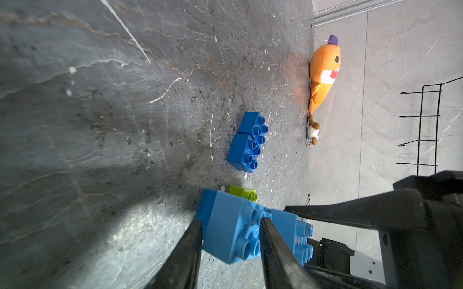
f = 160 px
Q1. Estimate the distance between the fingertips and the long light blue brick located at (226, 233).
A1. About 0.2 inches

